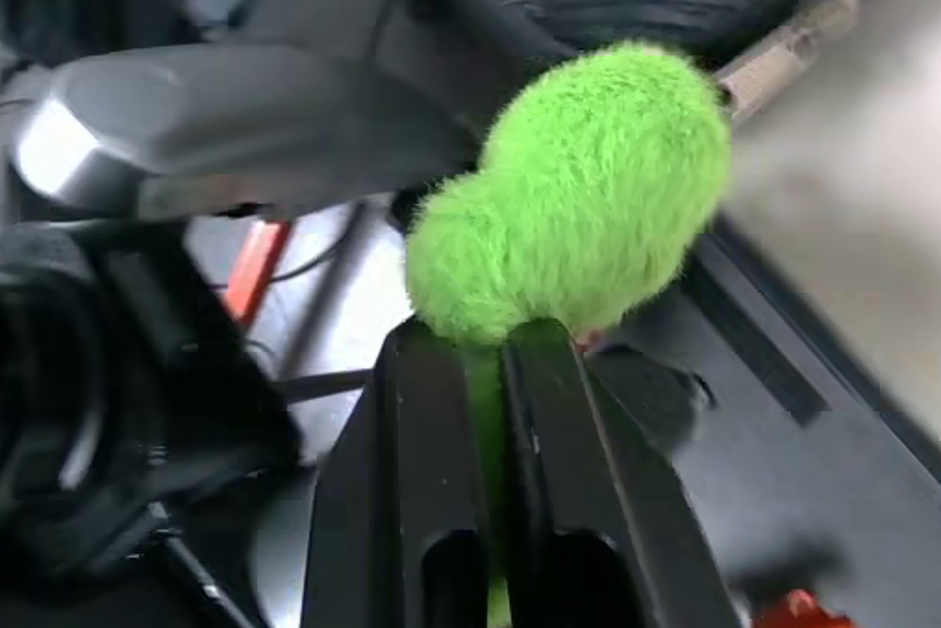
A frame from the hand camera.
**Question:** How wide does the green pompom at column 588, row 199 measure in centimetres? Digits only.
**Answer:** 3.2

